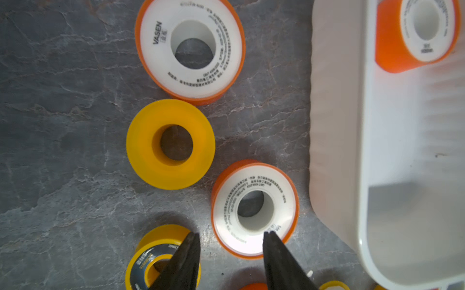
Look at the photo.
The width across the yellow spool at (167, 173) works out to 6 cm.
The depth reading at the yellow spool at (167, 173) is 11 cm.
